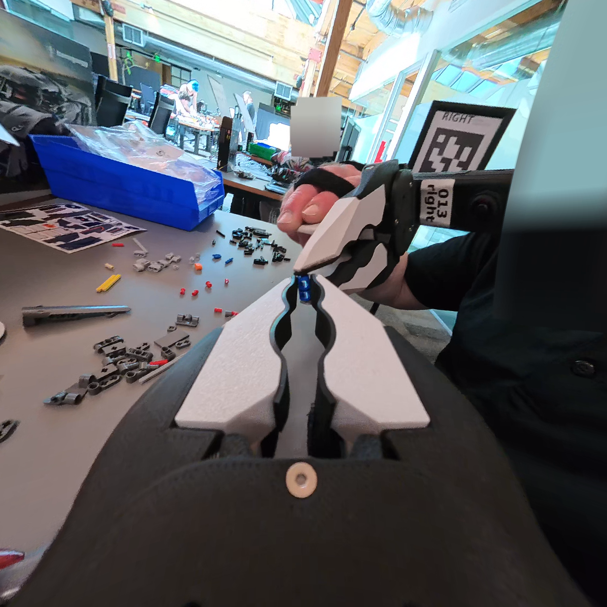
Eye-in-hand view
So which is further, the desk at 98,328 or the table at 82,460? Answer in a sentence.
The desk lies farther out.
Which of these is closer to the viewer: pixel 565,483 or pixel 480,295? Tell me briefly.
Closer: pixel 565,483
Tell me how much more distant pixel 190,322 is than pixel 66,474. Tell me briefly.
Roughly 0.145 meters farther from the camera.
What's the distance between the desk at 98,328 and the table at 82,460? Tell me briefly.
Looks like 0.140 meters.
